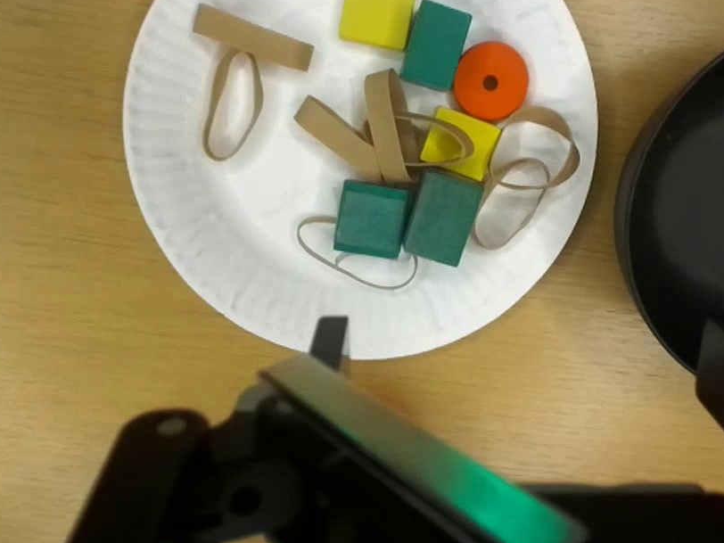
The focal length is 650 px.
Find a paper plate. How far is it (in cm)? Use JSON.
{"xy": [225, 209], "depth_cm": 33.4}
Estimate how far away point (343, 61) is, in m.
0.323
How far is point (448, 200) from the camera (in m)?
0.303
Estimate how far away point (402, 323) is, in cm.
34.2
